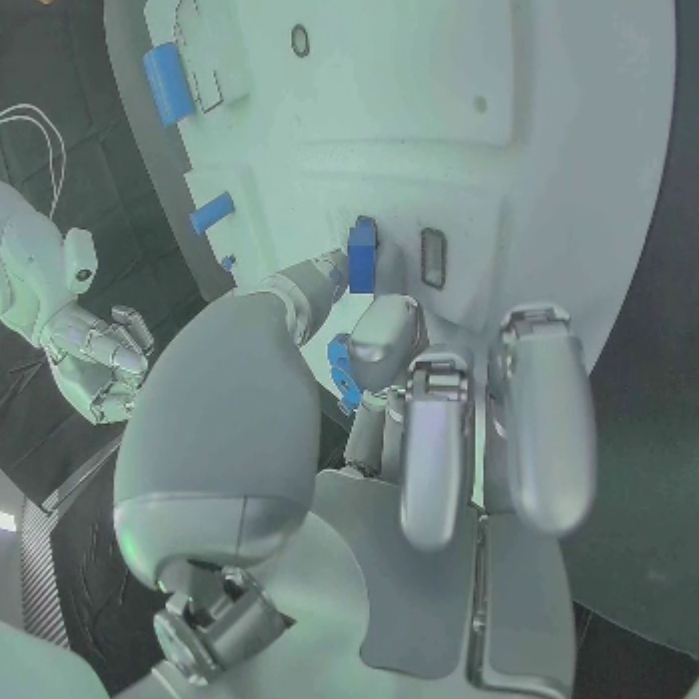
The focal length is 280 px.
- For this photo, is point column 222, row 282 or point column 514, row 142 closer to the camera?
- point column 514, row 142
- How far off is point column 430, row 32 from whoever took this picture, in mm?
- approximately 59 mm
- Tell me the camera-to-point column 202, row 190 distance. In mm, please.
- approximately 240 mm
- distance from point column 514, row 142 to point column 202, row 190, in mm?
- approximately 283 mm
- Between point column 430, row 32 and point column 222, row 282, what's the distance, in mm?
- approximately 460 mm
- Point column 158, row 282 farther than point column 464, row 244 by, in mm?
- approximately 904 mm
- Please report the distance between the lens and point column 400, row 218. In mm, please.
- approximately 111 mm
